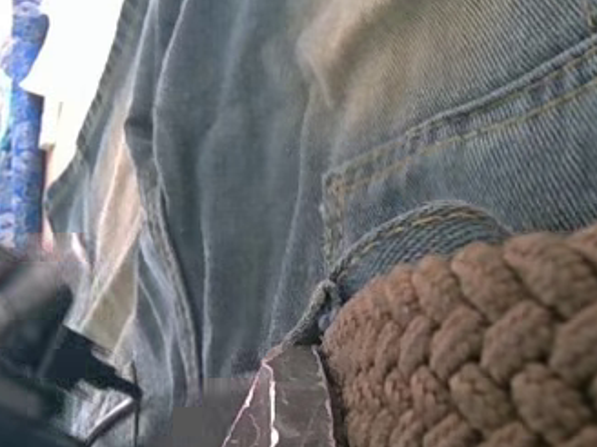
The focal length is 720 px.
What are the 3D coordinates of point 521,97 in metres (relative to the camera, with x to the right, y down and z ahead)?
(0.043, -0.024, 0.141)

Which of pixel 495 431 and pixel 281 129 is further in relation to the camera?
pixel 281 129

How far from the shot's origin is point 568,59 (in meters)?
0.132

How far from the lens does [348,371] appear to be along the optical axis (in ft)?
0.270

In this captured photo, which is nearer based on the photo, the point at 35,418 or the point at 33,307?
the point at 33,307

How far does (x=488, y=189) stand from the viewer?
0.478 feet

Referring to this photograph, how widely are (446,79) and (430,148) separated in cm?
1.5

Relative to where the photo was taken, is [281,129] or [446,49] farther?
[281,129]

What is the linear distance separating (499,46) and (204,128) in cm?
14.5

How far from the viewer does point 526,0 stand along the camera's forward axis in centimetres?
14.3

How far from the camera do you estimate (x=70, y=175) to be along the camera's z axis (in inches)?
21.09

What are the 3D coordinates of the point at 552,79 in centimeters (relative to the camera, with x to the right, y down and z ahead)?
(4.7, -2.7, 13.5)

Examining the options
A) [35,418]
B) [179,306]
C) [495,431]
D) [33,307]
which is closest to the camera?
[495,431]

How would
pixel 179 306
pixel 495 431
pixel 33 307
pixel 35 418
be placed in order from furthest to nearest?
pixel 179 306 > pixel 35 418 > pixel 33 307 > pixel 495 431

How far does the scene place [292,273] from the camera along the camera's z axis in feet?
0.688

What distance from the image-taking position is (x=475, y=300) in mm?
72

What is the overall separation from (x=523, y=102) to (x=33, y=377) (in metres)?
0.156

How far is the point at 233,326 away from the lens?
0.777 feet

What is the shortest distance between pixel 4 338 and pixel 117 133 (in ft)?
1.070

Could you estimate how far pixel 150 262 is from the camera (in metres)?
0.302

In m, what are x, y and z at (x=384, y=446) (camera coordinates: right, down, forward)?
(0.009, 0.022, 0.069)

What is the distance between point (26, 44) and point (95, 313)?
1.531ft

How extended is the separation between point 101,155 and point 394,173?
351 millimetres
